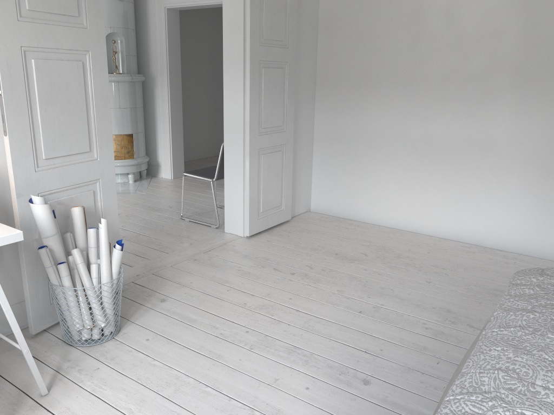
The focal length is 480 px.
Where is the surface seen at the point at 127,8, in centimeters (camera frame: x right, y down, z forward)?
(-177, -235, 569)

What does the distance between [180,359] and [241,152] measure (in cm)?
203

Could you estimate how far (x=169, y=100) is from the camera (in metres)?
6.14

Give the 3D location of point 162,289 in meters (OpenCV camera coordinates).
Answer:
(-0.76, 0.55, 3.17)

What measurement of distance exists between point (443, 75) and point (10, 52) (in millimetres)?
3233

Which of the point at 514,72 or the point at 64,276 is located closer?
the point at 64,276

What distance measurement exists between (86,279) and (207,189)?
3410 millimetres

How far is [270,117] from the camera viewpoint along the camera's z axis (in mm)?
4121

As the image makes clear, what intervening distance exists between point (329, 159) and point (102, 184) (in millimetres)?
2564

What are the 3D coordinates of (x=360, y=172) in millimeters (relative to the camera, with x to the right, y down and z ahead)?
(810, -324, 4681)

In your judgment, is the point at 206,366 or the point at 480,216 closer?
the point at 206,366

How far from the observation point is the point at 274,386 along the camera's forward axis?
221 centimetres

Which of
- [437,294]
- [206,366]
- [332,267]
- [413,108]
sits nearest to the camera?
[206,366]

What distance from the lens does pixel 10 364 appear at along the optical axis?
2332 millimetres

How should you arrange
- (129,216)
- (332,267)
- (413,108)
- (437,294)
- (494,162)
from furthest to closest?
(129,216) > (413,108) > (494,162) > (332,267) > (437,294)

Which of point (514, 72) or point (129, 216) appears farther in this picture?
point (129, 216)

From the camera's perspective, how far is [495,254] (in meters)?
3.93

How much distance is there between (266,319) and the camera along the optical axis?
2810 mm

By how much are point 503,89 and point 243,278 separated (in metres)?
2.52

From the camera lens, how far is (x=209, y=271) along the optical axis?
347 cm

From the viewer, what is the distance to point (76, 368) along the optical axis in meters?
2.30

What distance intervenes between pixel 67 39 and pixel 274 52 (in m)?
1.91

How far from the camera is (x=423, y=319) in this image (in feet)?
9.33
